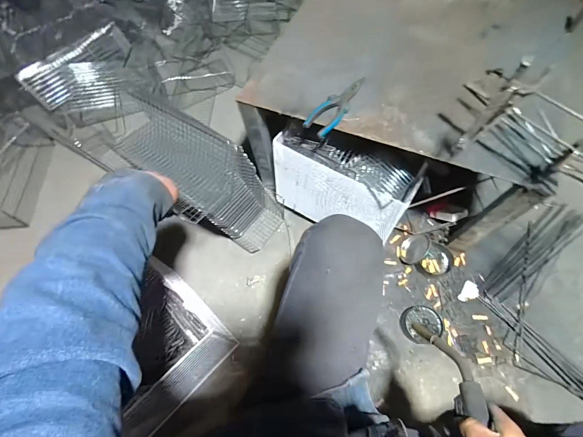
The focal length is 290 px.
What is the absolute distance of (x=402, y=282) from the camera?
32.94 inches

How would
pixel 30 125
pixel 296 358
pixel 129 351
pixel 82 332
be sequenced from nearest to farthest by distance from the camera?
pixel 82 332
pixel 129 351
pixel 296 358
pixel 30 125

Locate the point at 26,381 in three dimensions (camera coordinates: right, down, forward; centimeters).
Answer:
(-15.9, 9.8, 17.8)

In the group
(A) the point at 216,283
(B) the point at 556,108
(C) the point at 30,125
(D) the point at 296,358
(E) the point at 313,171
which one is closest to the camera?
(D) the point at 296,358

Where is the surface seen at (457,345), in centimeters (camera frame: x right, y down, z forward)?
(43.8, 33.6, 75.9)

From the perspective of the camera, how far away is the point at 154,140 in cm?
71.7

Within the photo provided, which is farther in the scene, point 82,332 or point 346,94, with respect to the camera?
point 346,94

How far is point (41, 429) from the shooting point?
0.526 feet

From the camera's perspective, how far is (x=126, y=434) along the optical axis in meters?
0.627

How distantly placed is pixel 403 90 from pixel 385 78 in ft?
0.184

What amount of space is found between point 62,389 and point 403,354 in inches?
30.43

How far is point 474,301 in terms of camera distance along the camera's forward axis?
0.801m

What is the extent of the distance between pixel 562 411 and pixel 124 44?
1.694 metres

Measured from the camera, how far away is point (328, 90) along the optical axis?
0.677m

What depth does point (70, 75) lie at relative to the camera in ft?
3.298

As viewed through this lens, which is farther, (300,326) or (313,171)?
(313,171)

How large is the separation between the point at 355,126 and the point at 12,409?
61.2 centimetres

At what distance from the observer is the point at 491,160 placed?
1.839 ft

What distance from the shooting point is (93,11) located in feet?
3.884

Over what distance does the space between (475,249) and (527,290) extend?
6.72 inches

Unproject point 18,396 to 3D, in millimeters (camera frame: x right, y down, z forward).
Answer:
(-157, 103, 171)

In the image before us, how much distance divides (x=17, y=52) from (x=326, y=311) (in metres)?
1.424
